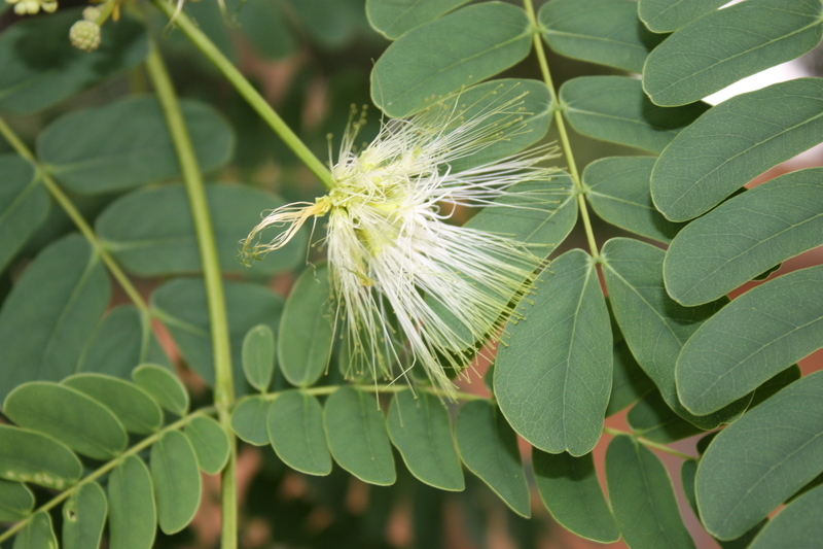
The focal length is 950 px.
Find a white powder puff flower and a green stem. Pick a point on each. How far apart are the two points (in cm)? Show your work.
White powder puff flower: at (416, 242), depth ≈ 14.3 cm
Green stem: at (649, 443), depth ≈ 14.7 cm
Offset in the image plane ≈ 4.8 cm
Depth offset = 14.7 − 14.3 = 0.4 cm
Total distance = √(offset in the image plane² + depth offset²) = √(4.8² + 0.4²) = 4.8 cm
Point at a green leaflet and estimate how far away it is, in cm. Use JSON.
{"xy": [179, 236], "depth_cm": 18.2}
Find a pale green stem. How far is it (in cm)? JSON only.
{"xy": [208, 280], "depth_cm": 16.9}
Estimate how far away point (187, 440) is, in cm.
14.8
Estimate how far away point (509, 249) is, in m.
0.140
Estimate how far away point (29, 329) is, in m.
0.163
